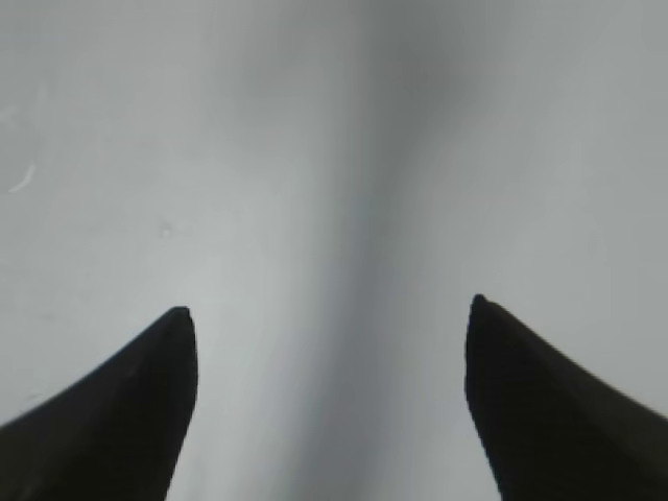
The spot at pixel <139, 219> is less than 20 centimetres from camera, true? No.
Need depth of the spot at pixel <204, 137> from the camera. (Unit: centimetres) 25.7 centimetres.
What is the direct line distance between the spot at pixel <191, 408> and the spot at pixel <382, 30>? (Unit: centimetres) 20.4 centimetres.
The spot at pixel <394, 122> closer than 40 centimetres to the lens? Yes.
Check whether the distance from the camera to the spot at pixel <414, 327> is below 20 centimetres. No.
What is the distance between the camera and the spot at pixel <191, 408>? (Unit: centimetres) 11.6 centimetres.
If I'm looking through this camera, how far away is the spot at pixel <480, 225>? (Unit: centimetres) 28.4 centimetres.
